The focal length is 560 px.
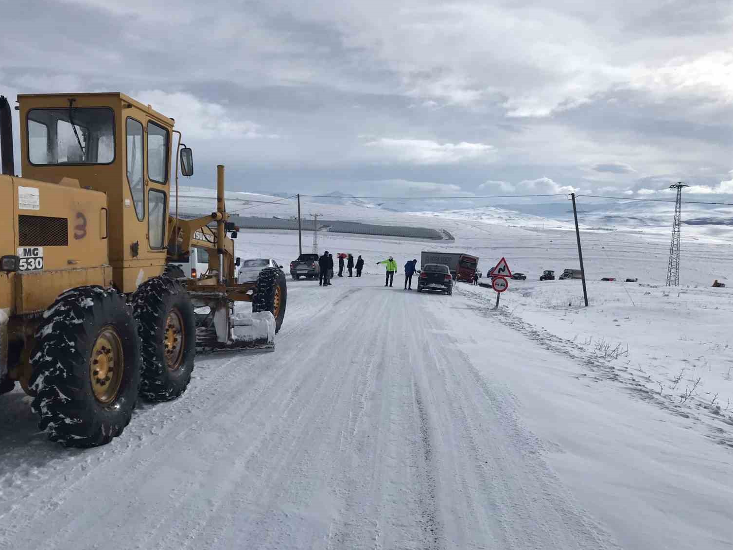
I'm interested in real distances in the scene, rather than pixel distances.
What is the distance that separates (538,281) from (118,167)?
4370 centimetres

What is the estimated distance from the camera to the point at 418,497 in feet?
13.3

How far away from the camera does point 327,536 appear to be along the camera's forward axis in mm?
3508

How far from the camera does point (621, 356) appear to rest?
1103 centimetres

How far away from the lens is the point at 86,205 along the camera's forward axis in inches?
217

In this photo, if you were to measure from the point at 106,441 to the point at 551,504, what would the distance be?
3.63m

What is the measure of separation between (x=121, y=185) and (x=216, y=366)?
10.3 ft

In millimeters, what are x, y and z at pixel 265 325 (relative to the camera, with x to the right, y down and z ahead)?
(-1642, 820, 9147)

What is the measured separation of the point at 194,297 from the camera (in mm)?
8574

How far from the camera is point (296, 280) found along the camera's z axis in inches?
1245

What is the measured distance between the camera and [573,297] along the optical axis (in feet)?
91.2

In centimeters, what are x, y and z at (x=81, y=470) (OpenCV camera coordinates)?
(-216, 149, 431)

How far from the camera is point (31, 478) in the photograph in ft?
13.6

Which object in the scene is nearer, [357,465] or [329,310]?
[357,465]

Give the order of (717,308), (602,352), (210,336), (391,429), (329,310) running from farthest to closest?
(717,308), (329,310), (602,352), (210,336), (391,429)

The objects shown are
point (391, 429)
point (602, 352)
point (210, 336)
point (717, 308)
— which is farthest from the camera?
point (717, 308)

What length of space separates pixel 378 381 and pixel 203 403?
92.2 inches

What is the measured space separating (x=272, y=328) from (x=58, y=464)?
488 centimetres

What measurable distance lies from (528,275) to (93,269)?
186 ft

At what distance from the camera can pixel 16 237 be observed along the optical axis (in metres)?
4.59

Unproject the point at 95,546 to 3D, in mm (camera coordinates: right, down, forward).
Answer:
(-1578, 1581, 3299)

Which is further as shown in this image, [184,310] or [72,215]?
[184,310]
